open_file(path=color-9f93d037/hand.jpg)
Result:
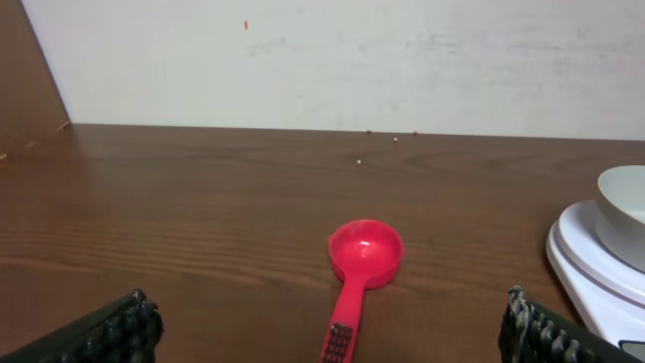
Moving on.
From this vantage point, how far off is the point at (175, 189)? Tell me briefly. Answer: The depth is 472 mm.
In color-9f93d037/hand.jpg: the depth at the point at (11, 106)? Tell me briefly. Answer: Its depth is about 575 mm.
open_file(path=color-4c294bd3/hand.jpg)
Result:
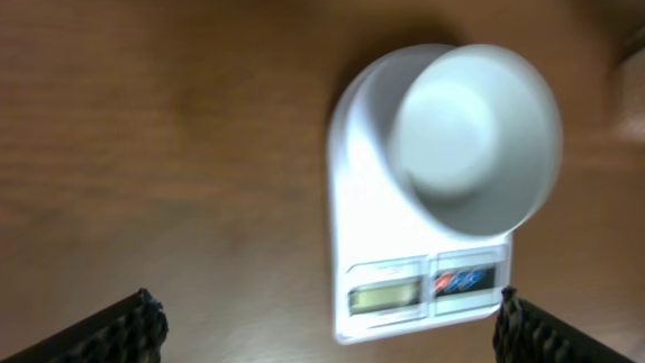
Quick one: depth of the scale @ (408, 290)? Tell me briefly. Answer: The camera is 288 mm from the scale @ (408, 290).
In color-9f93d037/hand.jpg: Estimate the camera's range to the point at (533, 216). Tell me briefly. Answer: Around 401 mm.
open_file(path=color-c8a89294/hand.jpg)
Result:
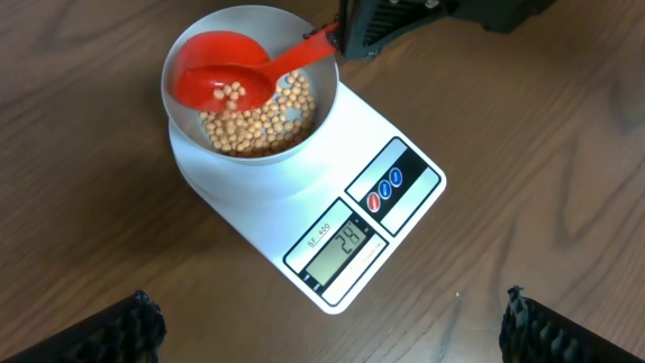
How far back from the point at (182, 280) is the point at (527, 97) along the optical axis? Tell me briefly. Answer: Something like 62 mm.
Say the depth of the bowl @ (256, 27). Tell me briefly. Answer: About 274 mm from the camera.
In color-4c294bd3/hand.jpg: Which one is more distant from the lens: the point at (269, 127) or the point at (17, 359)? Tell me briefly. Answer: The point at (269, 127).
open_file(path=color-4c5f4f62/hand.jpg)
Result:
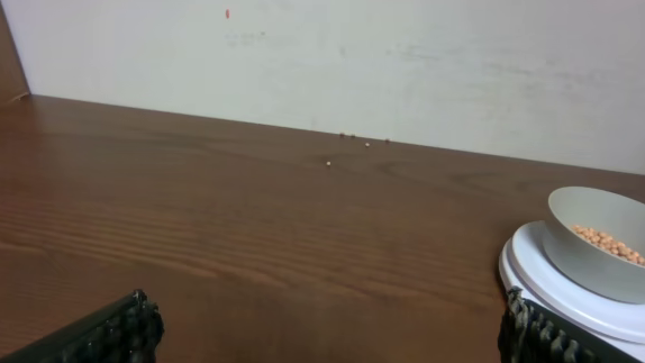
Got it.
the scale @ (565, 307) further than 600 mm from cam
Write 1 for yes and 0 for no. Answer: 0
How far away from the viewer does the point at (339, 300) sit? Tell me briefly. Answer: It's about 306 mm away.
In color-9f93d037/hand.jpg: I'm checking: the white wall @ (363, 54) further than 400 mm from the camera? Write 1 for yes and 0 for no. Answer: 1
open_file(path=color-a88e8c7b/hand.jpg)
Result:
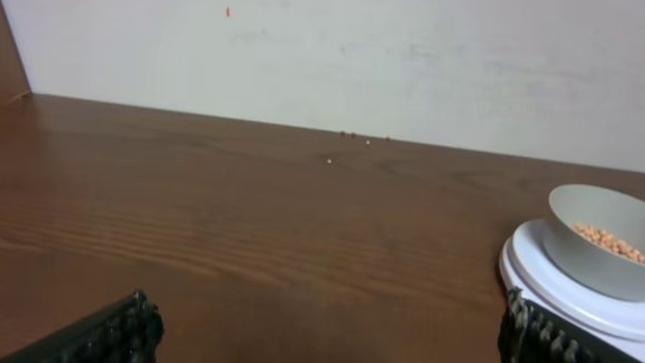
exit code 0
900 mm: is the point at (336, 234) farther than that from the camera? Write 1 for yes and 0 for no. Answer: 0
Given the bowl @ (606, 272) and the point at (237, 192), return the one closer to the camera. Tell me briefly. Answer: It's the bowl @ (606, 272).
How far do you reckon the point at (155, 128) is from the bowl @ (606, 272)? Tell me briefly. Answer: They're about 571 mm apart.
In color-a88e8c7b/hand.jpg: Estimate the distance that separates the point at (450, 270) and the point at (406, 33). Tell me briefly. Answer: That's roughly 354 mm.
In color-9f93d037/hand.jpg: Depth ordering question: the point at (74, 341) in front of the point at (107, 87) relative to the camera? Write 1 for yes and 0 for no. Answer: 1
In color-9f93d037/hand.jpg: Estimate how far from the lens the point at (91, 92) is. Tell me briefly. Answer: The depth is 649 mm.
